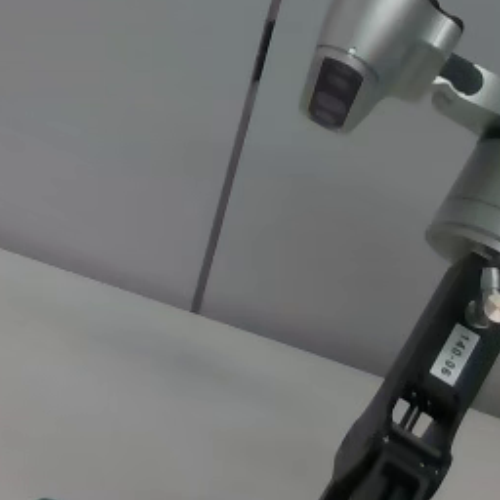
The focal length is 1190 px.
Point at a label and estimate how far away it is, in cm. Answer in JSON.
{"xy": [459, 346], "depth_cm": 44.3}
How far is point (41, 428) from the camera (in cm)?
61.9
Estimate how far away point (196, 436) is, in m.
0.645
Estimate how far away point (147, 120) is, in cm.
81.1
